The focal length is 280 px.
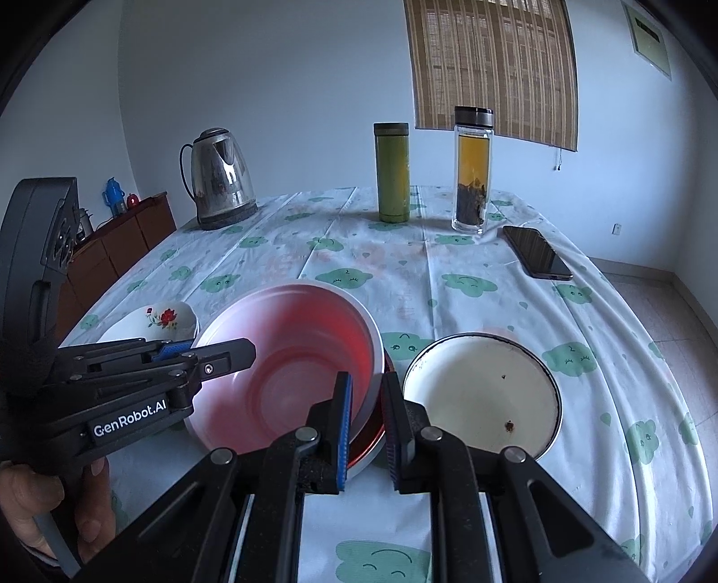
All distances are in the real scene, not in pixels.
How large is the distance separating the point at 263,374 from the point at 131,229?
233.8 centimetres

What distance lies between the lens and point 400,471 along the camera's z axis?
0.070 metres

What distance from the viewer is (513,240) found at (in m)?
0.396

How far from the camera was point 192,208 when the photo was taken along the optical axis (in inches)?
77.14

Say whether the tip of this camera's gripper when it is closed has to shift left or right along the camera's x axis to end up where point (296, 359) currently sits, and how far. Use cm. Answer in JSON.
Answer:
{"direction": "left", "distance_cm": 4.6}

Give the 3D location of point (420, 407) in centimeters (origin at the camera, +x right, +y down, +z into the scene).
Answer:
(2.2, 3.8, 9.8)

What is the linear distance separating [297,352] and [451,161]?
1.792m

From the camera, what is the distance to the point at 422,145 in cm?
151.4

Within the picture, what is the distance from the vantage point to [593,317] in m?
0.251

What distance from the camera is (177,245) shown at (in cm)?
54.0

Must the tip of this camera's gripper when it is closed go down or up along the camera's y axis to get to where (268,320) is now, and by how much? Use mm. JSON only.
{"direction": "up", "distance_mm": 29}

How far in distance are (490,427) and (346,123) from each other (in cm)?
181.5

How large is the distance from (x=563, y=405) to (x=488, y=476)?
7.02 inches

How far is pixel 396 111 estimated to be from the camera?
1382 mm

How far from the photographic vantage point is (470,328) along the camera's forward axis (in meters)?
0.261

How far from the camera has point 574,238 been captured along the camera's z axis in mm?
1635

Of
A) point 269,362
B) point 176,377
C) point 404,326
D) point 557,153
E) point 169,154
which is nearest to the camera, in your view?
point 176,377

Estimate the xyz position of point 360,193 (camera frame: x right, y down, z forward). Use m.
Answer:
(-0.004, -0.296, 0.666)

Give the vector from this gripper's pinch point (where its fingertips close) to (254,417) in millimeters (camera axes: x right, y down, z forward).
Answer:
(-71, 35, 32)

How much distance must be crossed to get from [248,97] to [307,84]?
43.3 centimetres

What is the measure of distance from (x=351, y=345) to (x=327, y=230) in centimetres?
35.9

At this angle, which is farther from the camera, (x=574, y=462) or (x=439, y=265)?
(x=439, y=265)

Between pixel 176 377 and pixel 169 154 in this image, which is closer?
pixel 176 377

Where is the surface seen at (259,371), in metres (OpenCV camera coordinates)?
(-0.071, 0.043, 0.180)

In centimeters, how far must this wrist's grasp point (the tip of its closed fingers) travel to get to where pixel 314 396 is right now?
5.6

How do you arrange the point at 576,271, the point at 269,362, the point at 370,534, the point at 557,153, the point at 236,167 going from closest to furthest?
the point at 370,534, the point at 269,362, the point at 576,271, the point at 236,167, the point at 557,153

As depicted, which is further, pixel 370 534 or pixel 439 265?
pixel 439 265
